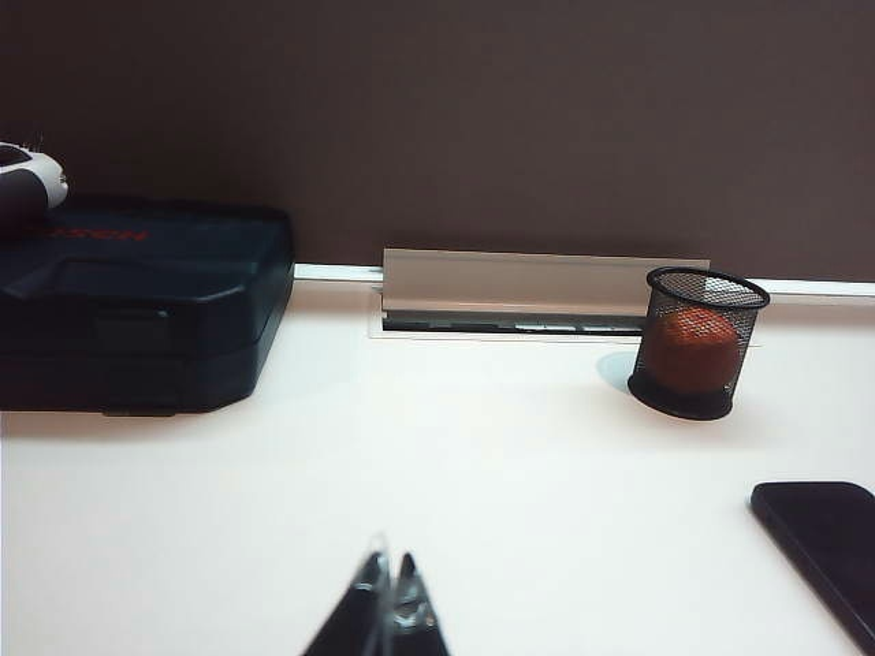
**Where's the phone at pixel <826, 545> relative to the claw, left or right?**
right

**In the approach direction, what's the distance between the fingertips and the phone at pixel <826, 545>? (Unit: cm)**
18.3

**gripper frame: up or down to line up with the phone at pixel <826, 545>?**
down

